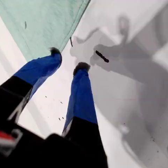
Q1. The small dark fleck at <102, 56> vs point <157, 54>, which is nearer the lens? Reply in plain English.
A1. Point <157, 54> is closer to the camera.

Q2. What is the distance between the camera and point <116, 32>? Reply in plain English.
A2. Around 13.5 cm.

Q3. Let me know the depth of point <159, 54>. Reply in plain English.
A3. It's about 11.9 cm away.

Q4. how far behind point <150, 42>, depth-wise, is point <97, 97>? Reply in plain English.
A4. Estimated 5.9 cm.

